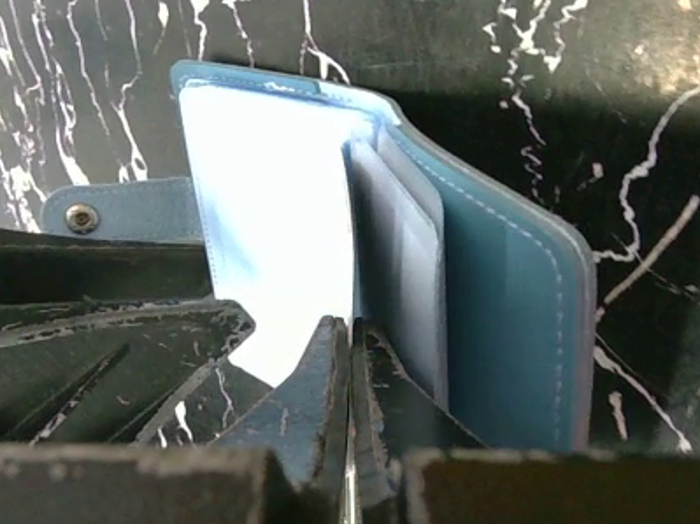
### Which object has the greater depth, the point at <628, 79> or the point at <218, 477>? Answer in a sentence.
It would be the point at <628, 79>.

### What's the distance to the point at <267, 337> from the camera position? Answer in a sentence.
The camera is 208 millimeters from the point at <267, 337>.

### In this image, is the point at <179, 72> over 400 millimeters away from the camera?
no

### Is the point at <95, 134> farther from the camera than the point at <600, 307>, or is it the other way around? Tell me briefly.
Farther: the point at <95, 134>

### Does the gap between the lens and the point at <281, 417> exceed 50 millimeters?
yes

